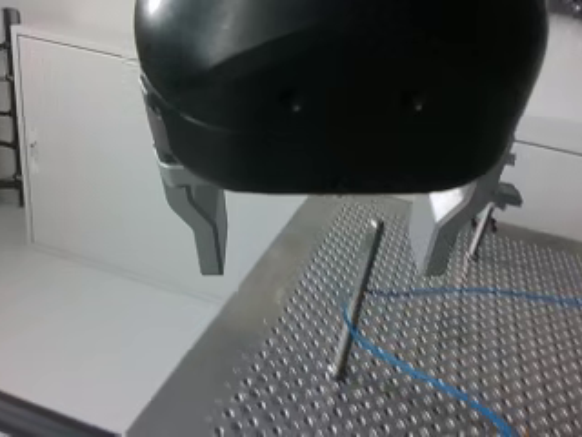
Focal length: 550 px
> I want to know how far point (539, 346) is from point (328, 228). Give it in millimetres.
304 mm
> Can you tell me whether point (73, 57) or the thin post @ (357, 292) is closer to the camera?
the thin post @ (357, 292)
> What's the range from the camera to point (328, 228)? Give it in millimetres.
769 mm
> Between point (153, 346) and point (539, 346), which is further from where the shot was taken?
point (153, 346)
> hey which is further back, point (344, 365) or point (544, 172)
point (544, 172)
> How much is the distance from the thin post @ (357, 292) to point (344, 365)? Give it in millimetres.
77 mm
